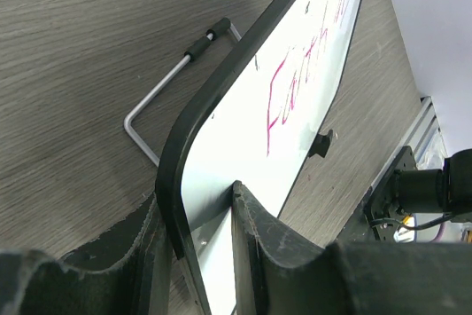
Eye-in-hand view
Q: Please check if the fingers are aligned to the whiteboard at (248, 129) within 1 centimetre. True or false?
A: false
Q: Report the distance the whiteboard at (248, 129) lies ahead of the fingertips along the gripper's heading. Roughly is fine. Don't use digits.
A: one centimetre
